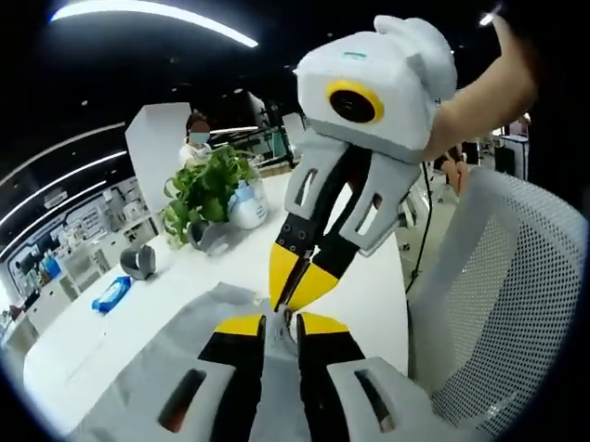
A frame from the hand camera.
Prompt: Straight-line distance, the grey towel at pixel x=155, y=360 to the potted plant at pixel x=207, y=188?
Response: Around 478 millimetres.

Prompt: Tell me how far into the scene the grey towel at pixel x=155, y=360 sits, measured from the camera.
Response: Around 197 millimetres.

Prompt: Does the potted plant at pixel x=207, y=188 fall at a range of less than 260 millimetres from the camera?
Response: No.

Prompt: Can you tell how far the spot at pixel x=413, y=84 is from the camera?
Response: Around 55 millimetres.

Prompt: I'd like to know which is nearer the camera: the white table at pixel x=370, y=277 or the spot at pixel x=238, y=77.
Response: The white table at pixel x=370, y=277.

Prompt: Estimate the camera's range to the spot at pixel x=175, y=82.
Response: Around 2210 millimetres.

Prompt: Is the spot at pixel x=265, y=119 nearer to the camera than the spot at pixel x=303, y=88, or the other way round?
Response: The spot at pixel x=303, y=88.

Prompt: What's the z-distance of the spot at pixel x=218, y=161 from the camera?
Response: Around 601 millimetres.

